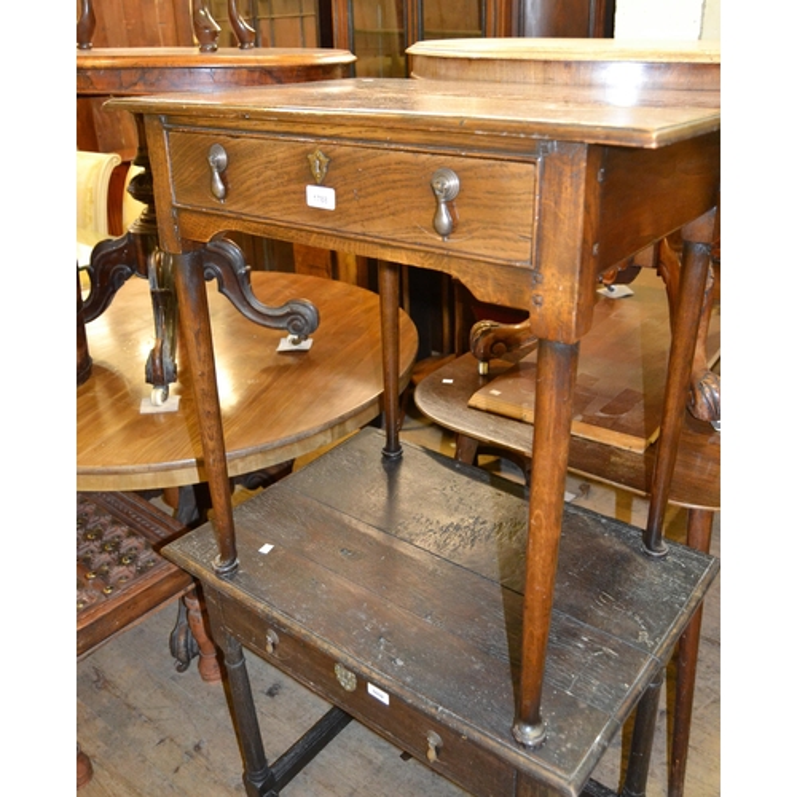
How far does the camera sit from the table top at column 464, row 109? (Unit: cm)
137
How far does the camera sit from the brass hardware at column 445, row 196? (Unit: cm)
137
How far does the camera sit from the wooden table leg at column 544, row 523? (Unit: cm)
144
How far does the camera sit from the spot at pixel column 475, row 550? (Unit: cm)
193
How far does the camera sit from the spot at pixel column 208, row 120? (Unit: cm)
158
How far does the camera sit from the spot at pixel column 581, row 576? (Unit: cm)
185
